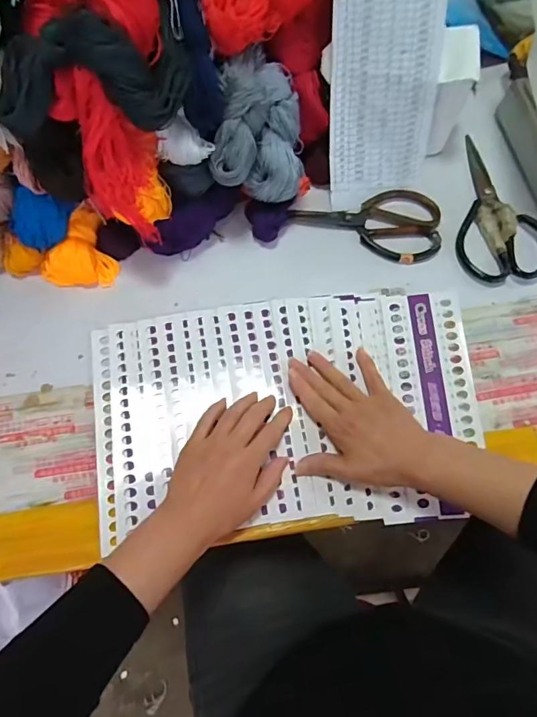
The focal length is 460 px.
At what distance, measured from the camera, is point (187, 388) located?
508mm

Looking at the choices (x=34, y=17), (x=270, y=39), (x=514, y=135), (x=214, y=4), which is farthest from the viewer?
(x=514, y=135)

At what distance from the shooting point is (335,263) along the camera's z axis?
56.1 centimetres

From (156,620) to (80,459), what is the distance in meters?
0.706

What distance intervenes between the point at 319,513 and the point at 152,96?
0.415 meters

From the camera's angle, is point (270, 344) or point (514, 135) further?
point (514, 135)

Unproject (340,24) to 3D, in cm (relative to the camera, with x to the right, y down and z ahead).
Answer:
(8.0, -36.9, 51.1)

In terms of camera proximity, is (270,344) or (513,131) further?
(513,131)

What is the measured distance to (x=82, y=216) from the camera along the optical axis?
1.730 ft

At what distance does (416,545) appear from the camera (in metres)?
1.060

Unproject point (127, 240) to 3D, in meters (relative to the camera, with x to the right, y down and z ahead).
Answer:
(-0.171, -0.143, 0.560)

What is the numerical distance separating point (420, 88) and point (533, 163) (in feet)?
0.599

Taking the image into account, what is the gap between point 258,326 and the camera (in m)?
0.532

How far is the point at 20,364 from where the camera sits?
528mm

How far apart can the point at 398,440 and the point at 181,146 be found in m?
0.356

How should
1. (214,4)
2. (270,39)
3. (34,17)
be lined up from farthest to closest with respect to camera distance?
(270,39)
(214,4)
(34,17)

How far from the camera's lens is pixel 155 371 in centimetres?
51.4

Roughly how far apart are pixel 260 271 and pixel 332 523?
29.5cm

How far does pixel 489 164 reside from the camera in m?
0.651

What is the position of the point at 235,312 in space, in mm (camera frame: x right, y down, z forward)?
(-38, -53, 536)

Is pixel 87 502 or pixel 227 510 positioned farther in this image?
pixel 87 502

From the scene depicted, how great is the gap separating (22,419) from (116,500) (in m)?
0.144

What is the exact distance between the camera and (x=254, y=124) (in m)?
0.479
